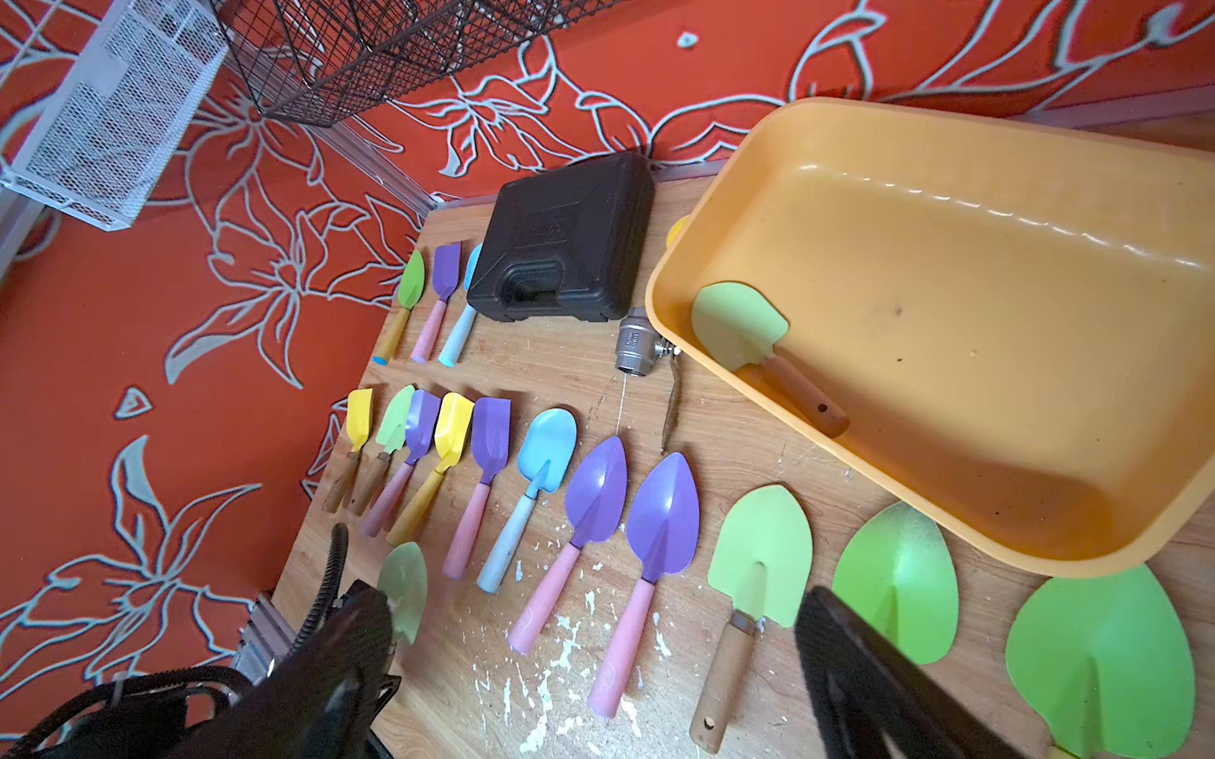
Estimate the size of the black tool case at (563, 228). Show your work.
Actual span ≈ 19.1 cm
Edges: (545, 315), (578, 164)
Span in pixels = √((578 − 545)² + (315 − 164)²) = 155 px
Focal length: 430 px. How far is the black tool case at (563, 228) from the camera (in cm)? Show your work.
Depth = focal length × actual span / span in pixels = 430 × 19.1 / 155 = 53.0 cm
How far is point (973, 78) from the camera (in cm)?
36.5
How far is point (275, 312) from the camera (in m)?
0.705
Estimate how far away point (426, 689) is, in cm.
48.9
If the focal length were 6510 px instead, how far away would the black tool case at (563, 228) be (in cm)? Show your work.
Depth = focal length × actual span / span in pixels = 6510 × 19.1 / 155 = 802.2 cm
